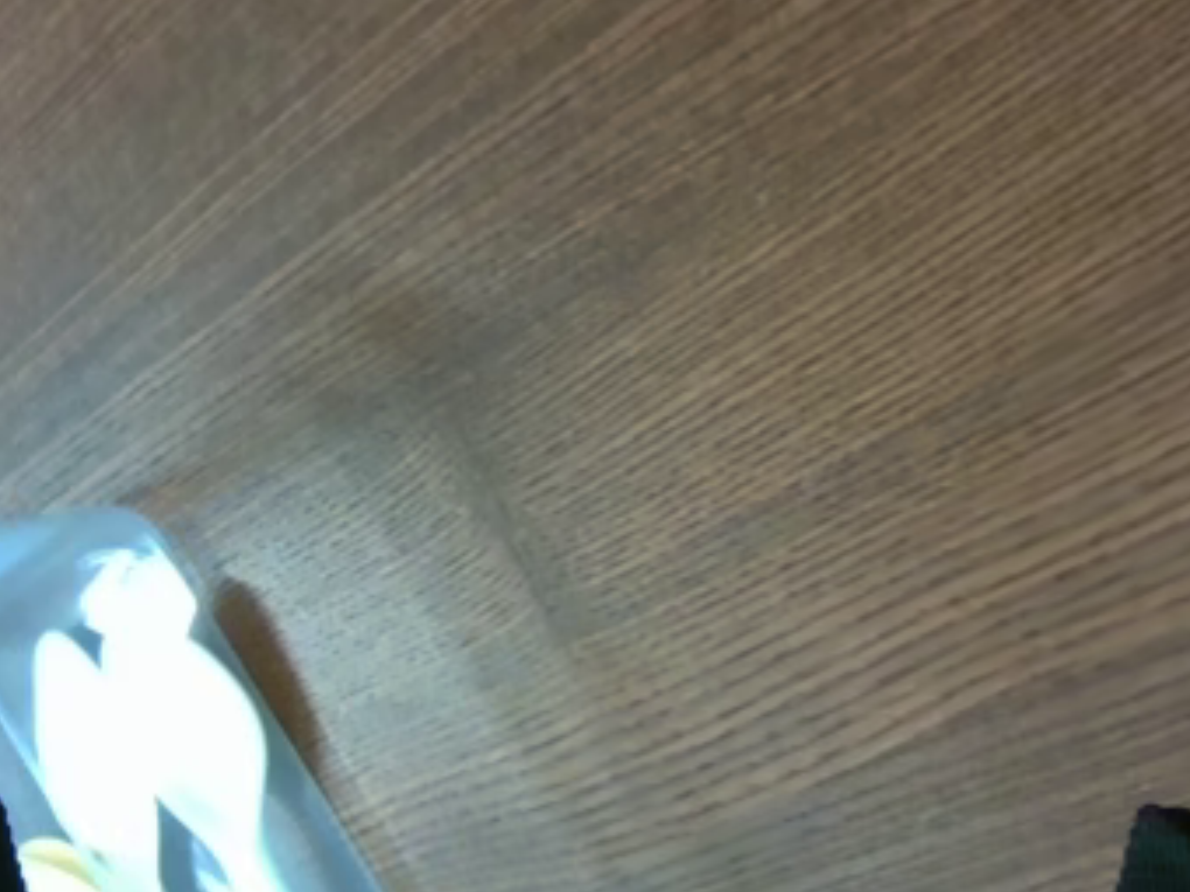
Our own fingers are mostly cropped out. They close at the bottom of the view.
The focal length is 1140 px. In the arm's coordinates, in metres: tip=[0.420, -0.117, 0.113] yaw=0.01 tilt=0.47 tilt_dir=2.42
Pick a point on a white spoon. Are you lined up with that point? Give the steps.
White spoon: pixel (201, 739)
Going straight down, the gripper lands at: (807, 554)
Offset right in the image ≈ -0.137 m
Offset up in the image ≈ -0.055 m
Image right, in the arm's axes = (cos(yaw), sin(yaw)) = (cos(0.01), sin(0.01)) = (1.000, 0.010)
Image up, in the arm's axes = (-sin(yaw), cos(yaw)) = (-0.010, 1.000)
Move = offset right × image right + offset up × image up = -0.137 × (1.000, 0.010) + (-0.055) × (-0.010, 1.000) = (-0.136, -0.056) m
New position = tip + move = (0.420, -0.117) + (-0.136, -0.056) = (0.284, -0.173) m
Length of the move = √((-0.136)² + (-0.056)²) = 0.147 m
Lined up (within 0.02 m)? 0.147 ≥ 0.02, so no
